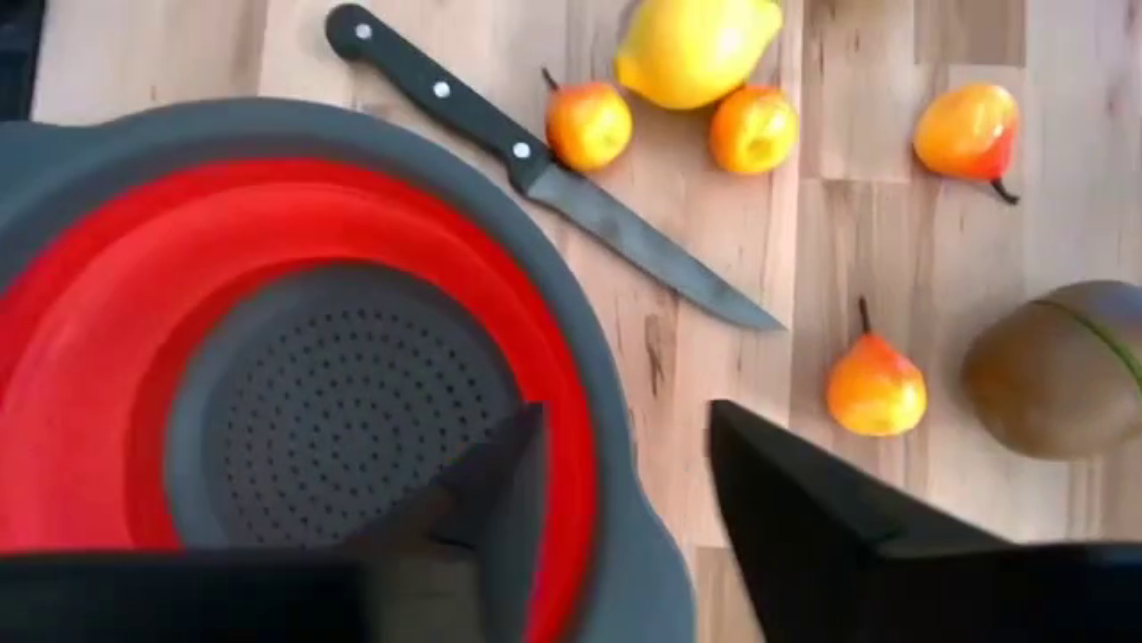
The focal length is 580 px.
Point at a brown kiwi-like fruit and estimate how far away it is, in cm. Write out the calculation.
Pixel: (1053, 367)
Endpoints: (1051, 293), (1051, 458)
Apparent span = 458 − 293 = 165 px
Actual span ≈ 5.4 cm
Distance = focal length × actual span ÷ apparent span = 580 × 5.4 ÷ 165 = 19.0 cm
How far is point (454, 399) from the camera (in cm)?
21.5
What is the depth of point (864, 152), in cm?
22.7
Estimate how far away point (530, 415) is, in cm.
9.9
